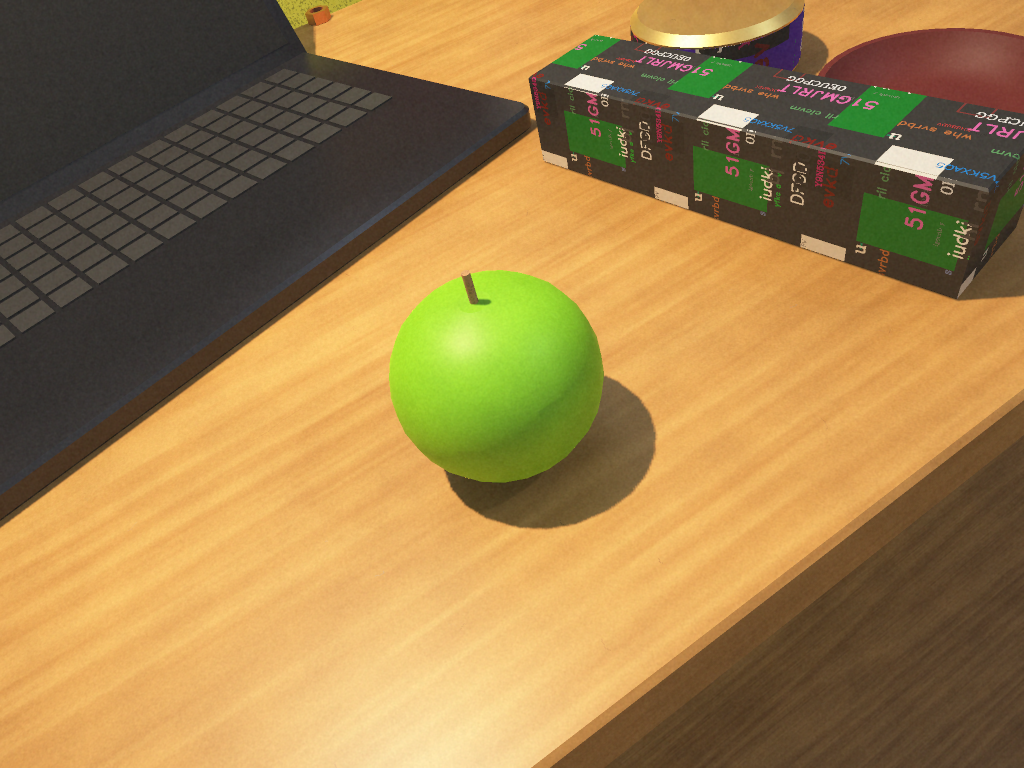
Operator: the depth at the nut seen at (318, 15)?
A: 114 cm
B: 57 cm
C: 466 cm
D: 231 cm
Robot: B
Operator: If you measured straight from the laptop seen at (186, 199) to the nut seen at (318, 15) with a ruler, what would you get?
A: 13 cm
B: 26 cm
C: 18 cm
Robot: B
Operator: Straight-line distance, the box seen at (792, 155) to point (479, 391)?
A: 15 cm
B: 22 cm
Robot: A
